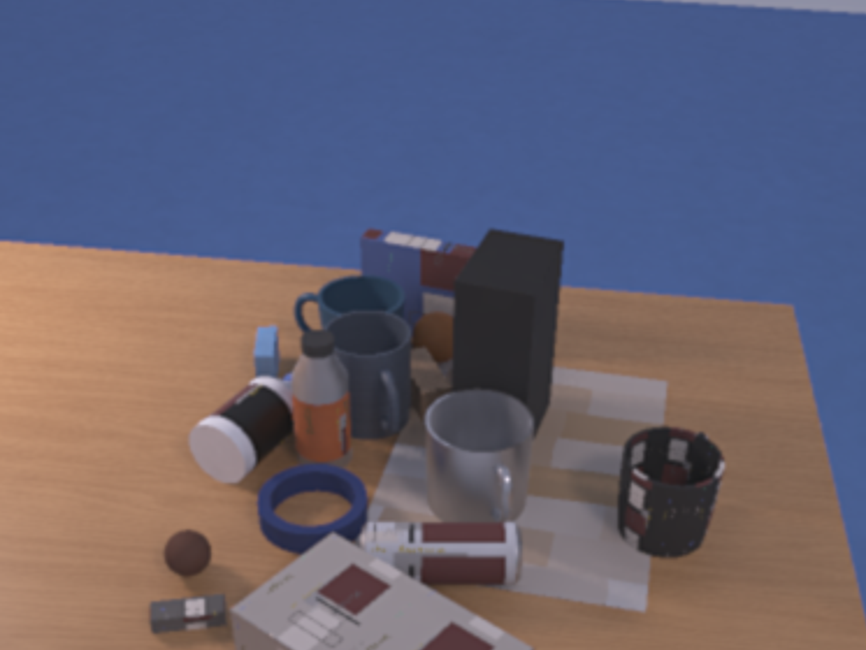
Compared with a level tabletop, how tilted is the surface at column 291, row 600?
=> 0 deg
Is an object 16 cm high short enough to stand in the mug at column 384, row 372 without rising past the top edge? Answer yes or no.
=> no
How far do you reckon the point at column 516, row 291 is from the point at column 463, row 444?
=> 17 cm
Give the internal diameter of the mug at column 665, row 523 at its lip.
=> 8 cm
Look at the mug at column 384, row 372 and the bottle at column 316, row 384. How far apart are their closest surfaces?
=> 1 cm
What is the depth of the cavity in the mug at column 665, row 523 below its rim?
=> 8 cm
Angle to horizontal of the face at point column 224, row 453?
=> 89 deg
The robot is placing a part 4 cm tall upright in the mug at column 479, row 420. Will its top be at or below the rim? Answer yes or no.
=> yes
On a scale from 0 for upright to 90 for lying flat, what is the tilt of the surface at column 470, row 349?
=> 0 deg
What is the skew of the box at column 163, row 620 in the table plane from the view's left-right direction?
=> 9 deg
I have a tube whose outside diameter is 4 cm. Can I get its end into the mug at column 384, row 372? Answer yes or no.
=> yes
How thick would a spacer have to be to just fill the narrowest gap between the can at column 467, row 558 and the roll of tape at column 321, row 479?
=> 2 cm
